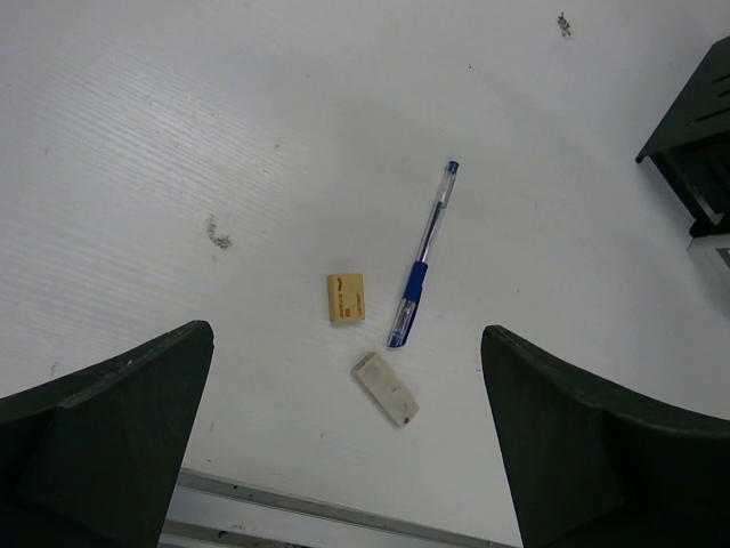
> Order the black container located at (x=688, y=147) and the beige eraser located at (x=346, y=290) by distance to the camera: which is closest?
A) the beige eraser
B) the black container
A
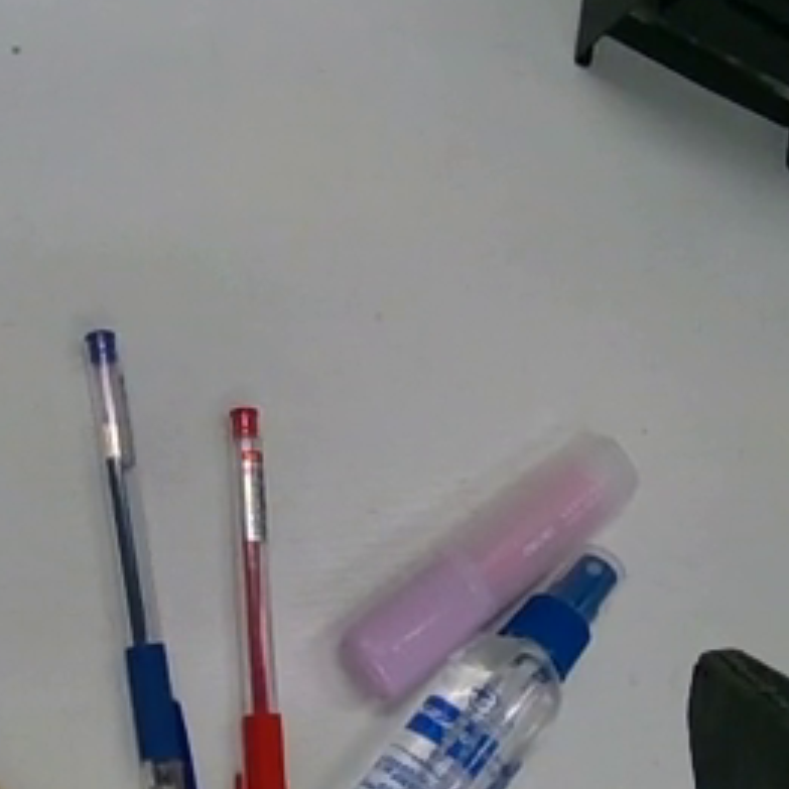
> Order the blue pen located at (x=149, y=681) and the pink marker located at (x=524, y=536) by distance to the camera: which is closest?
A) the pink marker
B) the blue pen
B
